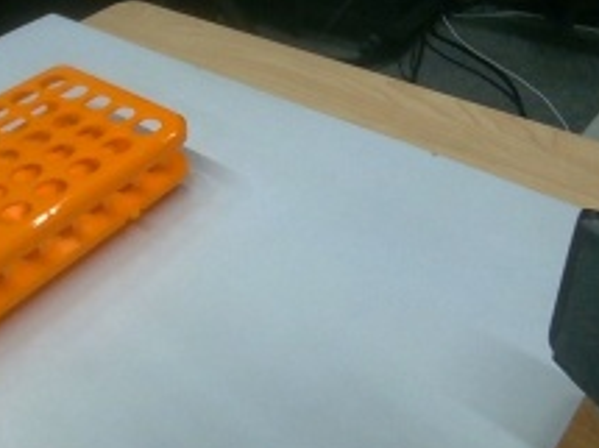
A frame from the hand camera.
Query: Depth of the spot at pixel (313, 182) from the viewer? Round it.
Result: 37 centimeters
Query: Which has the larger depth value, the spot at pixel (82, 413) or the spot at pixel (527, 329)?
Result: the spot at pixel (527, 329)
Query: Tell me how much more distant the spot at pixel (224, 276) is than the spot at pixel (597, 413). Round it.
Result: 6 centimeters
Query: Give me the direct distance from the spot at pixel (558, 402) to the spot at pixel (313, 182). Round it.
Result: 17 centimeters
